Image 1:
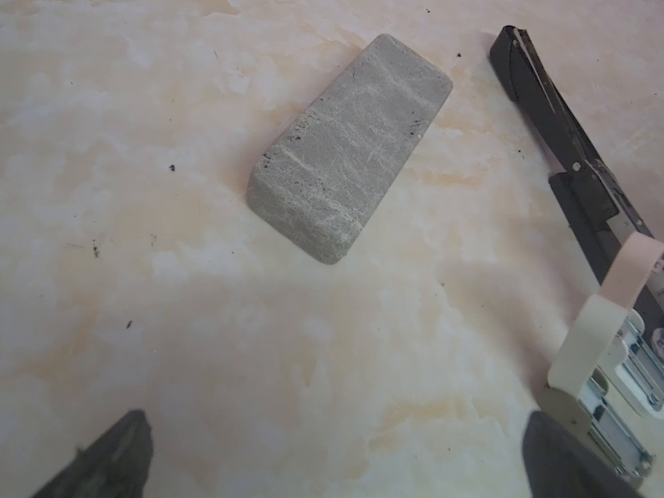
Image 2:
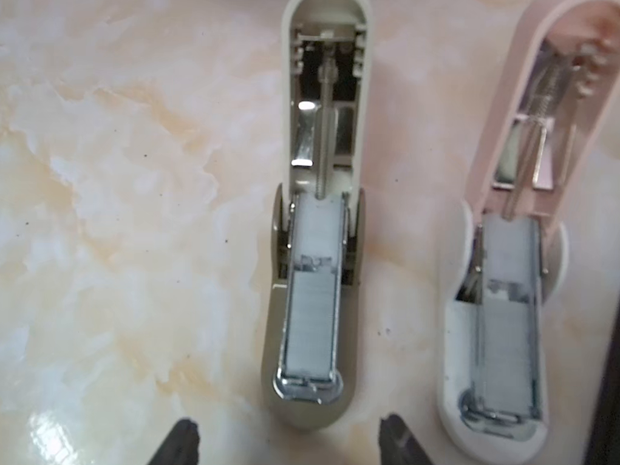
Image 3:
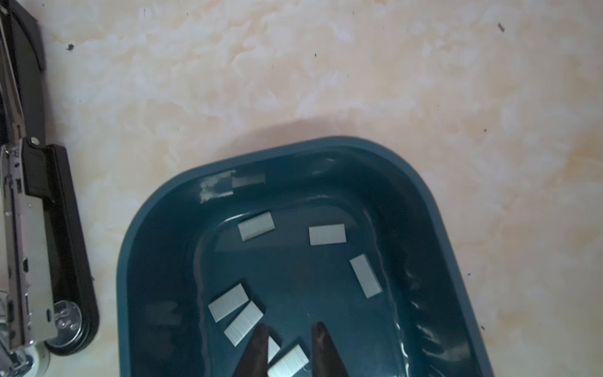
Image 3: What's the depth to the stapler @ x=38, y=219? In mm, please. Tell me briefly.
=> Somewhere near 167 millimeters.
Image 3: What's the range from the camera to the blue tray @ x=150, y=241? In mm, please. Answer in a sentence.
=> I'd estimate 134 millimeters.
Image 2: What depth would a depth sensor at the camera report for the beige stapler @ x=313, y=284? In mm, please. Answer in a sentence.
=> The camera is 119 millimeters from the beige stapler @ x=313, y=284.
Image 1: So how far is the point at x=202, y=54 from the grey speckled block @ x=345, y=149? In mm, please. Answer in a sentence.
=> I get 132 millimeters.
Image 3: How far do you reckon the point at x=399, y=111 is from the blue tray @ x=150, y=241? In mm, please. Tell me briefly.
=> approx 202 millimeters
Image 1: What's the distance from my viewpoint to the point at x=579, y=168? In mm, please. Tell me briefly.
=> Close to 286 millimeters.
